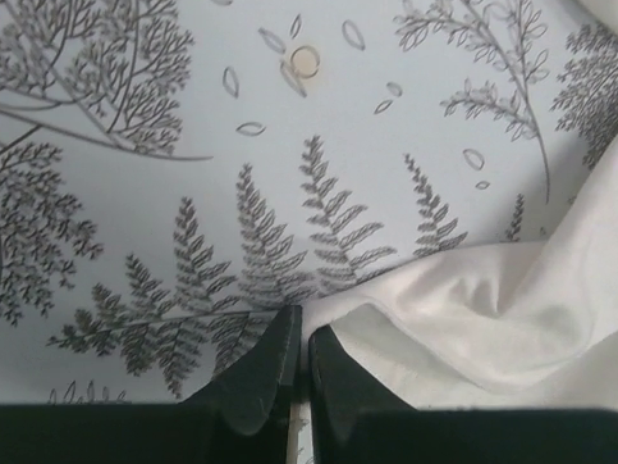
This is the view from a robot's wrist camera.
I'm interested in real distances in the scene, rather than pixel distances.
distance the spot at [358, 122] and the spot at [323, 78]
15 mm.
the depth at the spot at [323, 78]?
131 mm.
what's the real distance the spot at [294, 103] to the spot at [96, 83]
47 mm.
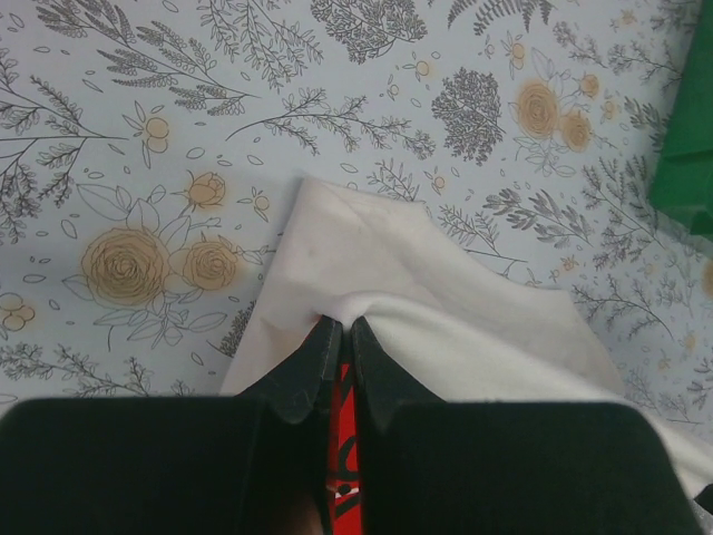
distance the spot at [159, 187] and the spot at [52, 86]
64 mm.
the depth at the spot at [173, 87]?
220 mm.
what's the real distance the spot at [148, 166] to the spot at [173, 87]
42 mm.
